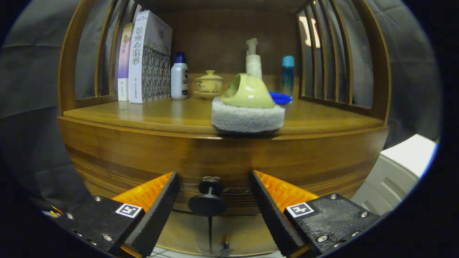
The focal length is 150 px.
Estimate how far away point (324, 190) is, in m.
0.144
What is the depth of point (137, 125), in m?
0.160
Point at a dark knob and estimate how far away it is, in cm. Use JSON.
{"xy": [207, 204], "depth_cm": 10.6}
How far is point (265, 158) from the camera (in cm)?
14.5
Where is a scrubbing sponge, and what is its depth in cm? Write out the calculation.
Pixel: (234, 118)
Edges: (212, 112), (283, 122)
Apparent span = sqrt((283 - 212)**2 + (122 - 112)**2) = 72 px
Physical span ~ 7.1 cm
Distance = focal length * physical span / apparent span = 150 * 7.1 / 72 = 14.8 cm
